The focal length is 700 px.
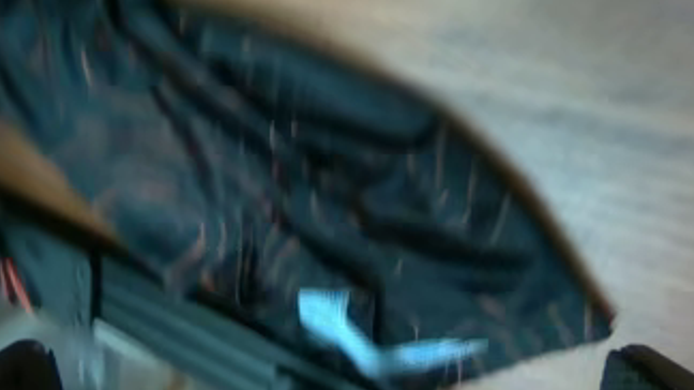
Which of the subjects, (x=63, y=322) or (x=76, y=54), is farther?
(x=63, y=322)

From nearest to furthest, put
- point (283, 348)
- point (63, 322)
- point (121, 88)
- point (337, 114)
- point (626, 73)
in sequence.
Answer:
1. point (626, 73)
2. point (337, 114)
3. point (121, 88)
4. point (283, 348)
5. point (63, 322)

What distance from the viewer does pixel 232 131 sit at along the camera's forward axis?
1.144 ft

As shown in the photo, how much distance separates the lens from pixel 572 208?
12.41 inches

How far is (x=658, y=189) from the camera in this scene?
295 millimetres

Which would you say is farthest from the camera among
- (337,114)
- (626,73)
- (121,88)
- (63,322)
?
(63,322)

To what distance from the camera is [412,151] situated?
1.078ft

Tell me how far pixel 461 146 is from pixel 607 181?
6.4 cm

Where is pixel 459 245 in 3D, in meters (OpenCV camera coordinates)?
(0.054, 0.024, 0.342)

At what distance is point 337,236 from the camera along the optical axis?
0.364 metres

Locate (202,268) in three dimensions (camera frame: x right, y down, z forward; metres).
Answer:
(-0.082, 0.041, 0.399)

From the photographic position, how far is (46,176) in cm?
44.4

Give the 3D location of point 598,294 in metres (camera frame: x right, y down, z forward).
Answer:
(0.116, 0.045, 0.329)

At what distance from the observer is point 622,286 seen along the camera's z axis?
1.059 feet

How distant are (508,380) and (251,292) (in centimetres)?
14.6

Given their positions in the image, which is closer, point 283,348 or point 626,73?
point 626,73

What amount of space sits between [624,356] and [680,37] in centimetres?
21.1

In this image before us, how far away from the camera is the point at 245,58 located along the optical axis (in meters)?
0.339

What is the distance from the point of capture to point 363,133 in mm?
333

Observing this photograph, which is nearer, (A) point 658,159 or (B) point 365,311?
(A) point 658,159

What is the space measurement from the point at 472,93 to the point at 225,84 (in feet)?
0.400

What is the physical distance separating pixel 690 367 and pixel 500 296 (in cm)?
8.9

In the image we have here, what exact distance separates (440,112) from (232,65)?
0.347 ft
